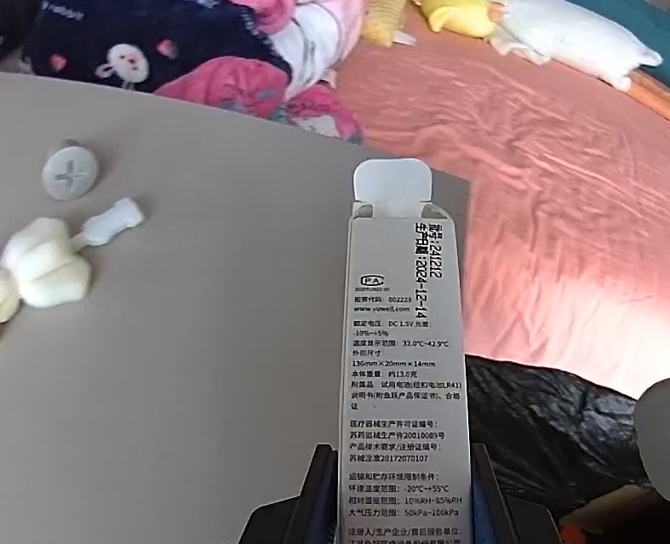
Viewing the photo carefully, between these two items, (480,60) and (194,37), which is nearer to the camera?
(194,37)

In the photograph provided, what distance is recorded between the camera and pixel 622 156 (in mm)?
1057

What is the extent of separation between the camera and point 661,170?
1.069m

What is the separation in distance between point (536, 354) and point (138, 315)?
762 mm

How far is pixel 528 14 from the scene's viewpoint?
1.269m

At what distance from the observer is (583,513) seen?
46.5cm

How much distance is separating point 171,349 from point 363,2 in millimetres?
863

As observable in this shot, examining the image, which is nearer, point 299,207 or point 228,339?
point 228,339

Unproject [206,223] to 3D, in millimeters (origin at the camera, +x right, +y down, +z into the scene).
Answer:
(-70, -27, 280)

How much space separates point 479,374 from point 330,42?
587 mm

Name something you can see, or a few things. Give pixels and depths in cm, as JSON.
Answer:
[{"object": "white plush goose", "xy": [555, 26], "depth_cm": 126.2}, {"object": "salmon sheet", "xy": [615, 214], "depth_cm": 89.8}, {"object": "long white carton", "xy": [408, 486], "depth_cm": 9.6}, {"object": "black trash bag", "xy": [572, 426], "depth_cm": 37.0}, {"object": "small white tube", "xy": [112, 220], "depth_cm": 25.4}, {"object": "round cap", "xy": [71, 175], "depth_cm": 26.5}]

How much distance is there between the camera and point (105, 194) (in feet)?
0.925

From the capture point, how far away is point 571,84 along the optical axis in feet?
4.097

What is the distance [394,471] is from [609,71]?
1566mm

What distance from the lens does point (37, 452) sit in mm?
184

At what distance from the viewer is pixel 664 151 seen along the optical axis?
1145 millimetres

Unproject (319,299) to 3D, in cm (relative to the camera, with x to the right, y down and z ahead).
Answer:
(-0.8, 1.3, 26.2)
